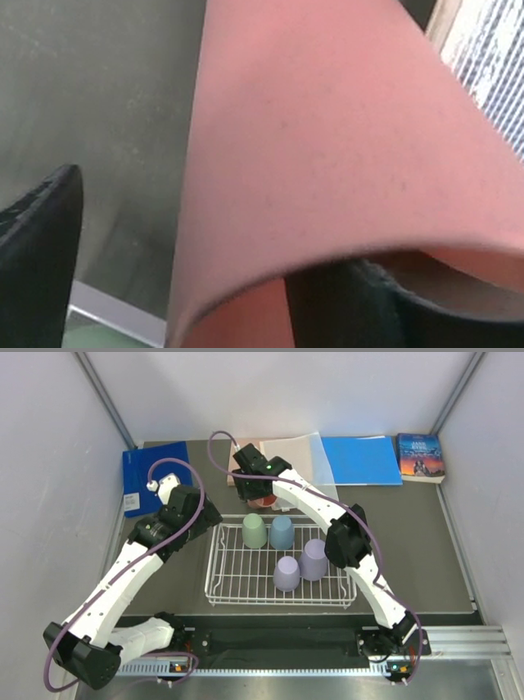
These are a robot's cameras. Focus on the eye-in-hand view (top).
* **gripper lateral delta to the salmon pink cup at (x=339, y=140):** 0.030 m to the right
